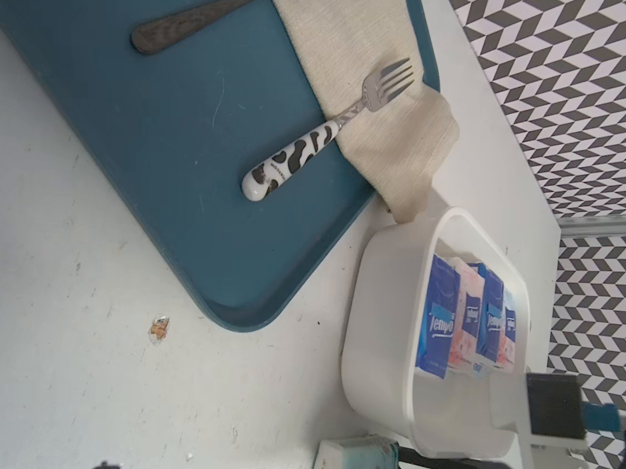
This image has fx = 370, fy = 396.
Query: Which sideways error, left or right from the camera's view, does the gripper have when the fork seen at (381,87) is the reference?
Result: left
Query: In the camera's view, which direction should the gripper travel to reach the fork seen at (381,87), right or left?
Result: right
